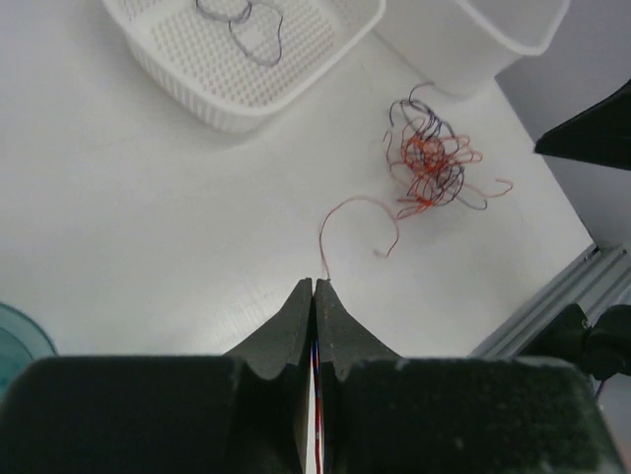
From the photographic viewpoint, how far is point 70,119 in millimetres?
433

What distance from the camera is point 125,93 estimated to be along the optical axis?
0.46 meters

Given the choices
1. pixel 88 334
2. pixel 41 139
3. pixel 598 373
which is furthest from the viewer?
pixel 598 373

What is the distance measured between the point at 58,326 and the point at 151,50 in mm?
289

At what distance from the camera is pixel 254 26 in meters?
0.55

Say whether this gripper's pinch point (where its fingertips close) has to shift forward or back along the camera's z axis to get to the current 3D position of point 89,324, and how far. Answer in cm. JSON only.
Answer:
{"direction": "forward", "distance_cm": 23.7}

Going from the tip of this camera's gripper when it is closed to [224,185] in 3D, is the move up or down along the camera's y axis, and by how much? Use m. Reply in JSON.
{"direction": "up", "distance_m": 0.094}

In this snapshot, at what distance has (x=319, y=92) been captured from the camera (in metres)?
0.56

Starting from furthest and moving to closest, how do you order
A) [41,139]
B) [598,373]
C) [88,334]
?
[598,373], [41,139], [88,334]

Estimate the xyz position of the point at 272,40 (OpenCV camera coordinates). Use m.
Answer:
(-0.046, -0.299, 0.554)

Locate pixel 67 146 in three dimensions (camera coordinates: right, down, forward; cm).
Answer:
(-25.9, -11.1, 42.4)

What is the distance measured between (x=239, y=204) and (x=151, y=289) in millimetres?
141

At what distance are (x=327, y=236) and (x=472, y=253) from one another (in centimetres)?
24.2

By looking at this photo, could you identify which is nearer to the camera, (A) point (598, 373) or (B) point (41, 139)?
(B) point (41, 139)

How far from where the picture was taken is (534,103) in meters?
0.74

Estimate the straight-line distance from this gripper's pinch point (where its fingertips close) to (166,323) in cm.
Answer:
30.6

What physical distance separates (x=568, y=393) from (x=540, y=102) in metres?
0.88

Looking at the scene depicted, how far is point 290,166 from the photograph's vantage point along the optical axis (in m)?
0.51

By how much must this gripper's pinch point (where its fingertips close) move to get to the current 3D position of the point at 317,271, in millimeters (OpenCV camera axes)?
(17, 12, 336)

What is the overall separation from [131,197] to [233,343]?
197 millimetres

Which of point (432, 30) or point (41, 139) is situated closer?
point (41, 139)

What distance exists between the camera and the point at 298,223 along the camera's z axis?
19.41 inches

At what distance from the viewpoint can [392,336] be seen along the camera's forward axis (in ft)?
1.63

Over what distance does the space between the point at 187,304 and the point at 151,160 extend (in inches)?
6.85

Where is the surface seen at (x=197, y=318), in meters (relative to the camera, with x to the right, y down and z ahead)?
(-0.117, 0.077, 0.423)

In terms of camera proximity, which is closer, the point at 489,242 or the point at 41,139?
the point at 41,139

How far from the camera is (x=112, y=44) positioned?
18.71 inches
